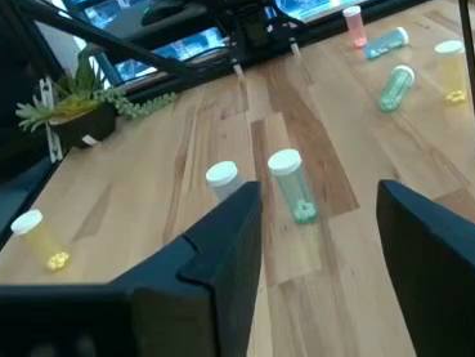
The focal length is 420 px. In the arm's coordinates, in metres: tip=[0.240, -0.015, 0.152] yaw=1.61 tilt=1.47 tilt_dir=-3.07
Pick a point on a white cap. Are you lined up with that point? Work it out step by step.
White cap: pixel (285, 161)
Where the gripper would land if it went straight down: below the picture
Gap right in the picture ≈ -0.044 m
Gap up in the picture ≈ 0.195 m
Picture right, in the arm's axes = (cos(yaw), sin(yaw)) = (cos(1.61), sin(1.61)) = (-0.039, 0.999)
Picture up, in the arm's axes = (-sin(yaw), cos(yaw)) = (-0.999, -0.039)
Move = gap right × picture right + gap up × picture up = -0.044 × (-0.039, 0.999) + 0.195 × (-0.999, -0.039) = (-0.193, -0.052) m
Goal = tip + move = (0.240, -0.015) + (-0.193, -0.052) = (0.047, -0.067) m
Distance to move = √((-0.193)² + (-0.052)²) = 0.200 m
Lined up (within 0.02 m)? 0.200 ≥ 0.02, so no
